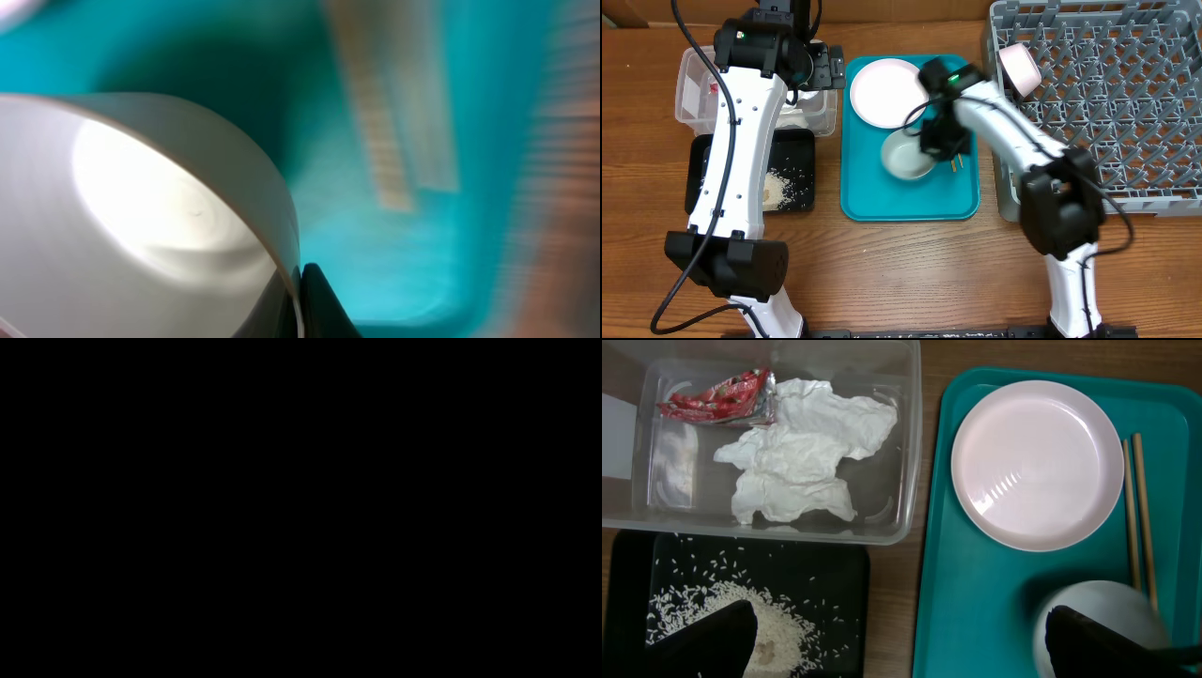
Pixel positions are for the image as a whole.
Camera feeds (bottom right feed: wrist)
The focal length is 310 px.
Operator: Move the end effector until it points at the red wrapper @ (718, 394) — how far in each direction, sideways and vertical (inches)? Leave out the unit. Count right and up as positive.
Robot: [-7.7, +1.6]
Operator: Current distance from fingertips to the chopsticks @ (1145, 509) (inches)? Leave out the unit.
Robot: 14.7
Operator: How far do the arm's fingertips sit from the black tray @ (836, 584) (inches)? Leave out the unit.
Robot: 10.5
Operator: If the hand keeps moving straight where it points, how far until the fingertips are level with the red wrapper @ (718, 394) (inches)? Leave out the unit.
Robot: 10.6
